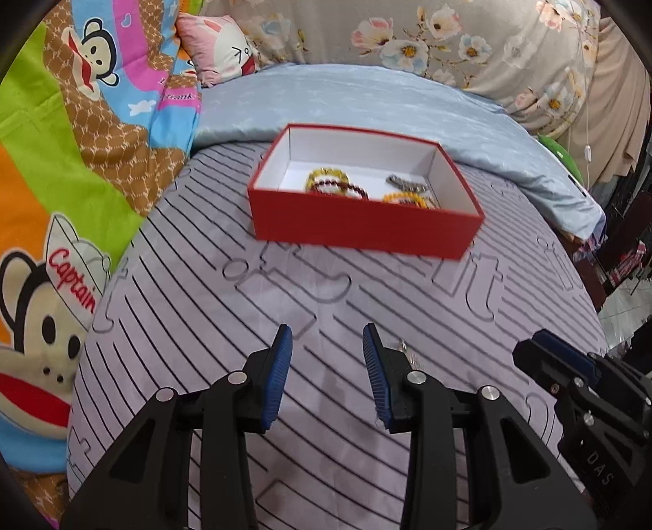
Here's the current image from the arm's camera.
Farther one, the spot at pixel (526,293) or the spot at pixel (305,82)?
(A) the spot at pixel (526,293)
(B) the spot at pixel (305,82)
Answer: B
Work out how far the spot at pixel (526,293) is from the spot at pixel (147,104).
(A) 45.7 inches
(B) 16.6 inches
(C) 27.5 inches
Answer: C
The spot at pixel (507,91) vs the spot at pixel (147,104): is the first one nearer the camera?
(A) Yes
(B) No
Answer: B
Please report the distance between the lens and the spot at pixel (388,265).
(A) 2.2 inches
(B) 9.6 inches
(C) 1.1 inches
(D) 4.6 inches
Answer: B
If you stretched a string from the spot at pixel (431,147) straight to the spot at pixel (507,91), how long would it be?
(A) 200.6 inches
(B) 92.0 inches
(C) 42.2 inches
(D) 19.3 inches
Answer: C
